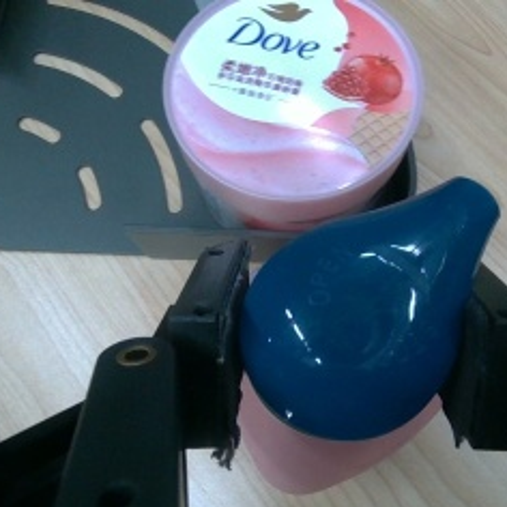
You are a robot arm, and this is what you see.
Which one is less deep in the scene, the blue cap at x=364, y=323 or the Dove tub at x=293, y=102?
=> blue cap
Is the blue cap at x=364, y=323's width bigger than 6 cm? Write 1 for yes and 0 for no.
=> 0
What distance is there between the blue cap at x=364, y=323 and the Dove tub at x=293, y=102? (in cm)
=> 11.2
